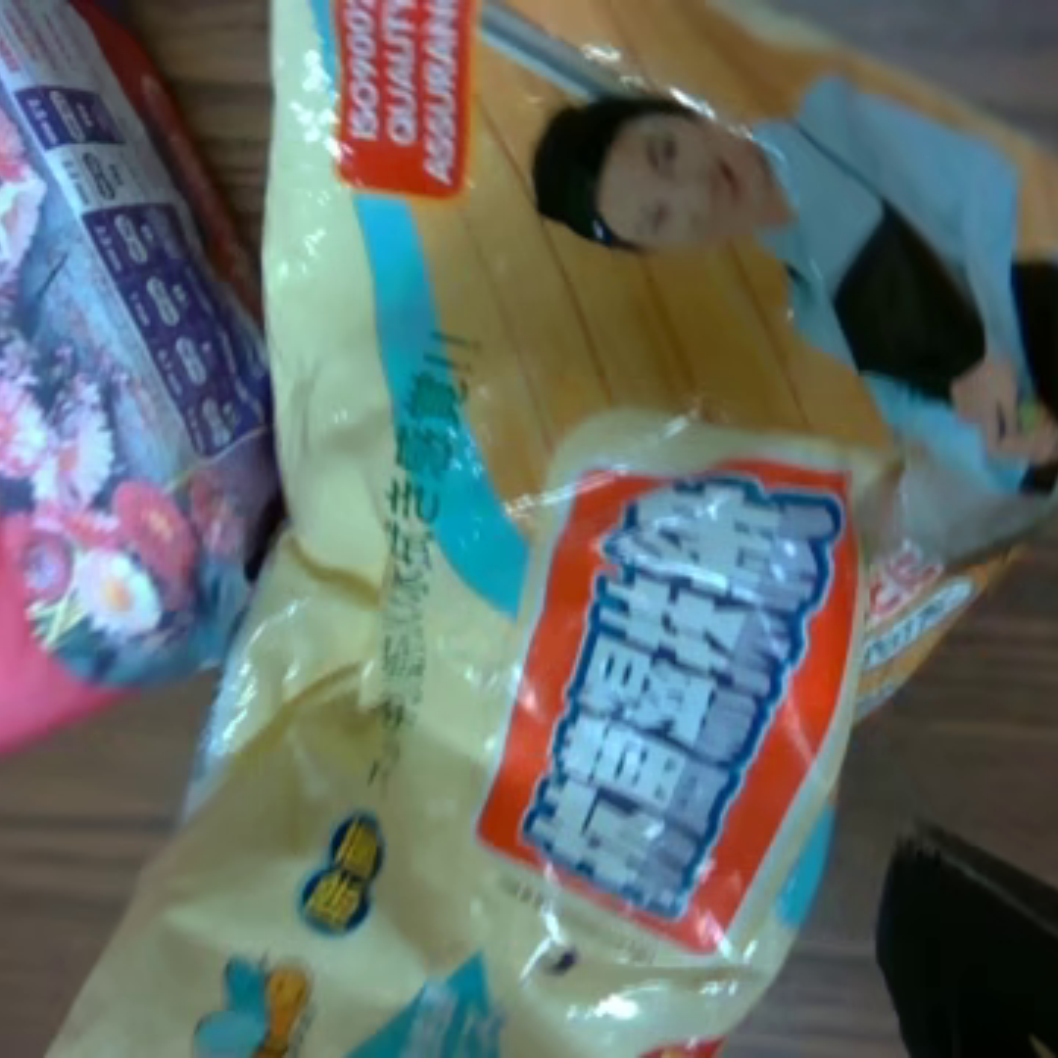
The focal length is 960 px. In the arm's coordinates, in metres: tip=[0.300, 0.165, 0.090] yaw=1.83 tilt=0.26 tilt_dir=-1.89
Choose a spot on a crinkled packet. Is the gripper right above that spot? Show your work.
Crinkled packet: at (662, 248)
Going straight down, the gripper lands at: (484, 679)
Offset right in the picture ≈ 0.020 m
Offset up in the picture ≈ 0.060 m
Picture right, in the arm's axes = (cos(yaw), sin(yaw)) = (cos(1.83), sin(1.83)) = (-0.256, 0.967)
Picture up, in the arm's axes = (-sin(yaw), cos(yaw)) = (-0.967, -0.256)
Move = offset right × picture right + offset up × picture up = 0.020 × (-0.256, 0.967) + 0.060 × (-0.967, -0.256) = (-0.063, 0.004) m
Target = tip + move = (0.300, 0.165) + (-0.063, 0.004) = (0.237, 0.169) m
Distance to move = √((-0.063)² + 0.004²) = 0.063 m
Lined up (within 0.02 m)? 0.063 ≥ 0.02, so no
